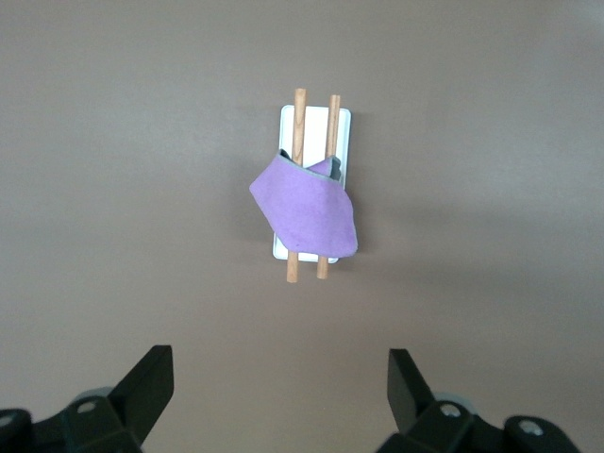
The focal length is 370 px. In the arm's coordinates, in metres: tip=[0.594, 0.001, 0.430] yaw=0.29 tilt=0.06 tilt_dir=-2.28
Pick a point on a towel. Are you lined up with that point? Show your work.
Towel: at (305, 203)
Where the gripper would land: (309, 250)
Offset right in the image ≈ -0.004 m
Offset up in the image ≈ 0.061 m
Image right, in the arm's axes = (cos(yaw), sin(yaw)) = (cos(0.29), sin(0.29)) = (0.958, 0.286)
Image up, in the arm's axes = (-sin(yaw), cos(yaw)) = (-0.286, 0.958)
Move = offset right × image right + offset up × image up = -0.004 × (0.958, 0.286) + 0.061 × (-0.286, 0.958) = (-0.021, 0.057) m
Target = tip + move = (0.594, 0.001) + (-0.021, 0.057) = (0.573, 0.058) m
Distance to move = √((-0.021)² + 0.057²) = 0.061 m
Lined up (within 0.02 m)? 0.061 ≥ 0.02, so no
